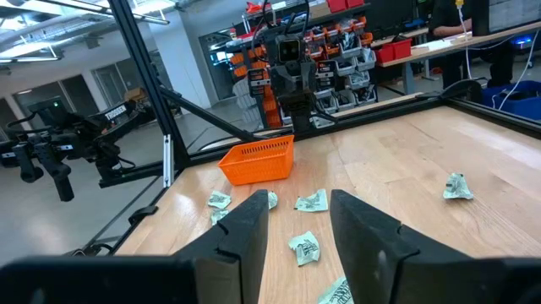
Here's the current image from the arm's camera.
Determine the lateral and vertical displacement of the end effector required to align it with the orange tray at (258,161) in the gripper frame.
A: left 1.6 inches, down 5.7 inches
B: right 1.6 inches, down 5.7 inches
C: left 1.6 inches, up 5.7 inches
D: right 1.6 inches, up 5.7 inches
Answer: A
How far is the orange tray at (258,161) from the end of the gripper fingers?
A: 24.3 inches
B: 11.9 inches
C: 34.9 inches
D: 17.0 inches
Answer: D
